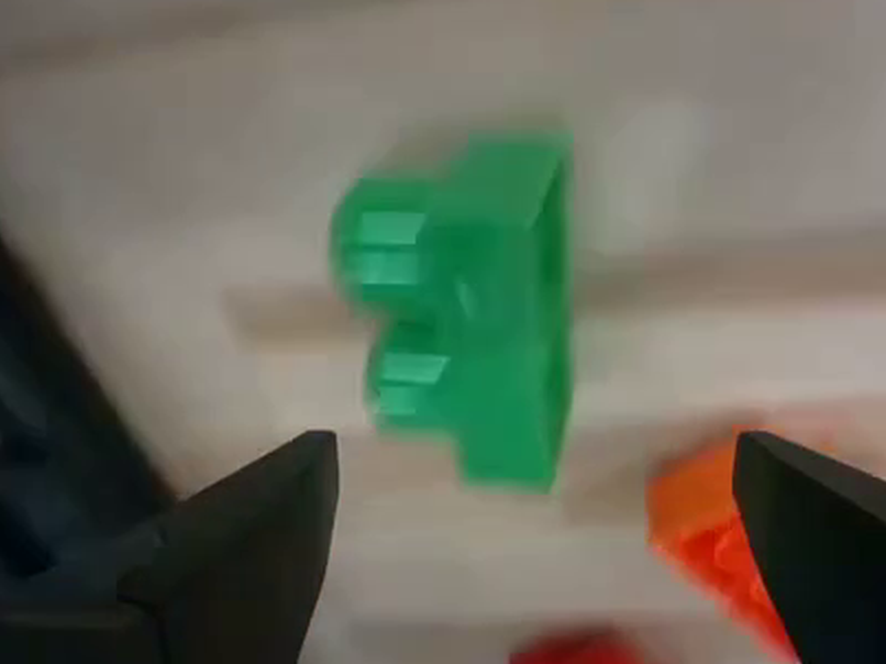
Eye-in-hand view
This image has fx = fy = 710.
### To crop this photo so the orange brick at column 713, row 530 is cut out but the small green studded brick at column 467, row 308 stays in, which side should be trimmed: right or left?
Right

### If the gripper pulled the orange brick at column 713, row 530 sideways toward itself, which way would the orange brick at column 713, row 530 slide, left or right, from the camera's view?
Left

